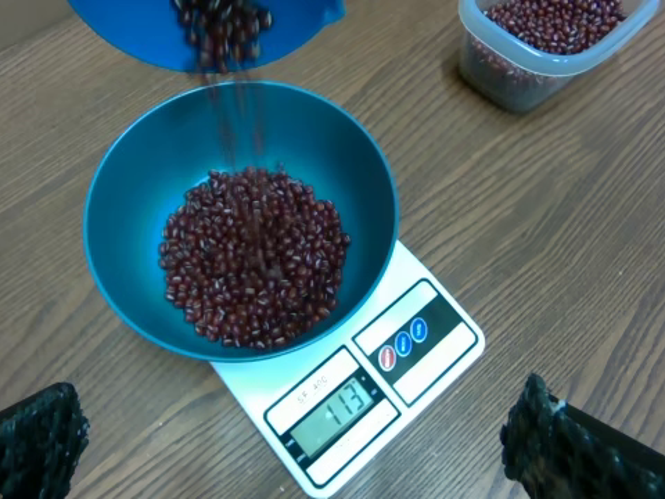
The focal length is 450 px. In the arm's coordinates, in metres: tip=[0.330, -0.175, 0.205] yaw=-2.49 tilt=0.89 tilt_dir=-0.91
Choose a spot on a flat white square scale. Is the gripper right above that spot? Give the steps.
Flat white square scale: at (414, 345)
Where the gripper would land: (303, 442)
Error right in the picture ≈ 0.073 m
Error up in the picture ≈ 0.059 m
Picture right, in the arm's axes = (cos(yaw), sin(yaw)) = (cos(-2.49), sin(-2.49)) = (-0.795, -0.606)
Picture up, in the arm's axes = (-sin(yaw), cos(yaw)) = (0.606, -0.795)
Move = error right × picture right + error up × picture up = 0.073 × (-0.795, -0.606) + 0.059 × (0.606, -0.795) = (-0.022, -0.091) m
Goal = tip + move = (0.330, -0.175) + (-0.022, -0.091) = (0.308, -0.266) m
Length of the move = √((-0.022)² + (-0.091)²) = 0.094 m
Lined up (within 0.02 m)? 0.094 ≥ 0.02, so no
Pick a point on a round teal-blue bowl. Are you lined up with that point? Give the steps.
Round teal-blue bowl: at (122, 221)
Where the gripper would land: (303, 442)
Error right in the picture ≈ -0.107 m
Error up in the picture ≈ 0.117 m
Picture right, in the arm's axes = (cos(yaw), sin(yaw)) = (cos(-2.49), sin(-2.49)) = (-0.795, -0.606)
Picture up, in the arm's axes = (-sin(yaw), cos(yaw)) = (0.606, -0.795)
Move = error right × picture right + error up × picture up = -0.107 × (-0.795, -0.606) + 0.117 × (0.606, -0.795) = (0.156, -0.028) m
Goal = tip + move = (0.330, -0.175) + (0.156, -0.028) = (0.486, -0.203) m
Length of the move = √(0.156² + (-0.028)²) = 0.158 m
Lined up (within 0.02 m)? 0.158 ≥ 0.02, so no
